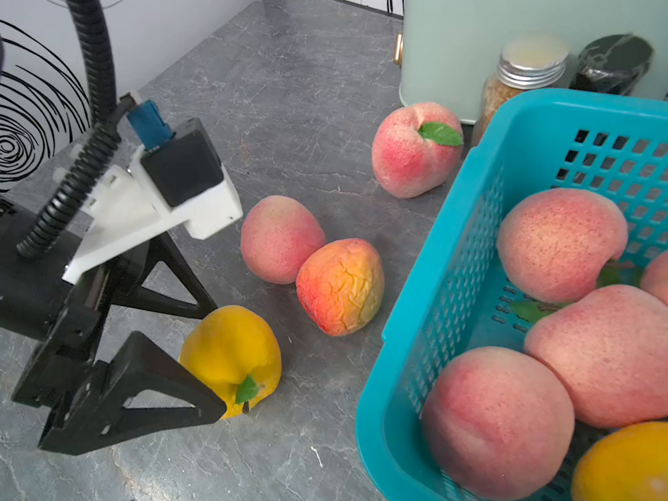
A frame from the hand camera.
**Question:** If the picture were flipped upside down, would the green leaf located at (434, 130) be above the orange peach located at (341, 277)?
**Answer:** no

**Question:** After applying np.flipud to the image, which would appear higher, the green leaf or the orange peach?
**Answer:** the orange peach

